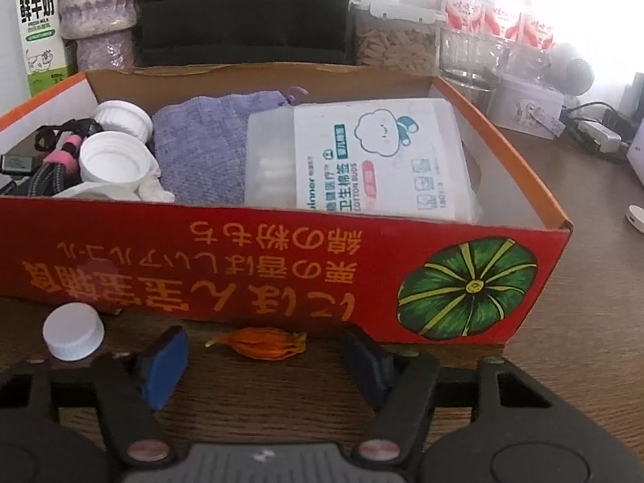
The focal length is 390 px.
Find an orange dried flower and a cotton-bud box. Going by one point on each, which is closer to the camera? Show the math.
Orange dried flower: pixel (265, 343), depth ≈ 16.1 cm
Cotton-bud box: pixel (376, 156), depth ≈ 13.7 cm
Depths: 13.7 < 16.1
Closer: cotton-bud box
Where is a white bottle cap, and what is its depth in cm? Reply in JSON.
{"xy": [73, 331], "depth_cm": 16.2}
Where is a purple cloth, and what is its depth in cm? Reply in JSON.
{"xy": [207, 146], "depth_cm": 22.0}
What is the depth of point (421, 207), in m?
0.13
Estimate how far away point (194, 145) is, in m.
0.22
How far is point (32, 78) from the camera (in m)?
0.50
